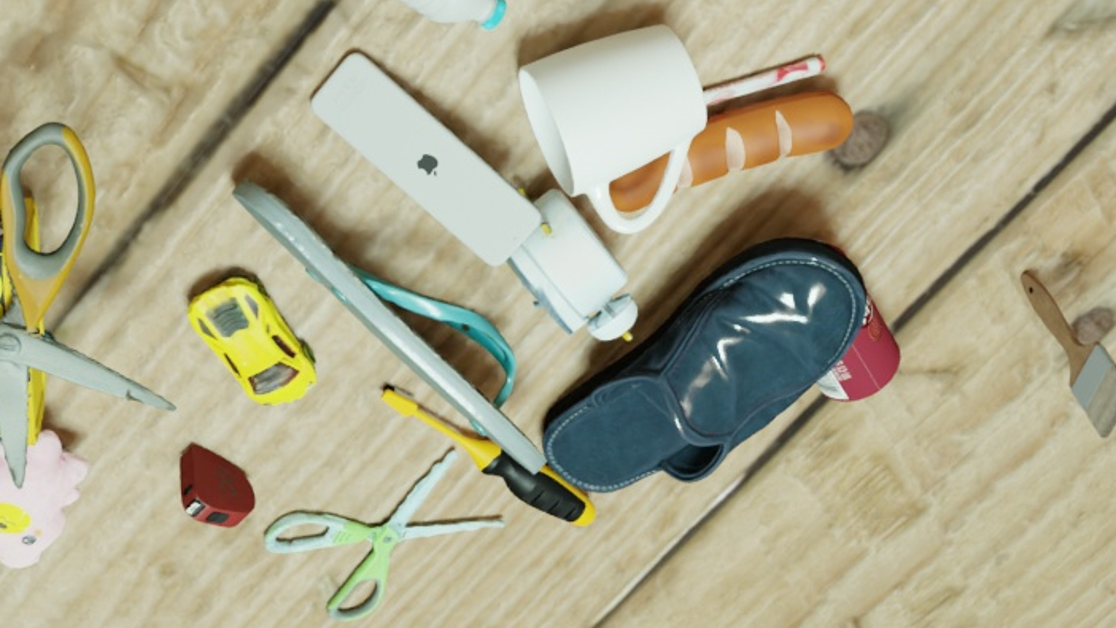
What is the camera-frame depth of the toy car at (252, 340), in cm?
91.3
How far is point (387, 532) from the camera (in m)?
1.022
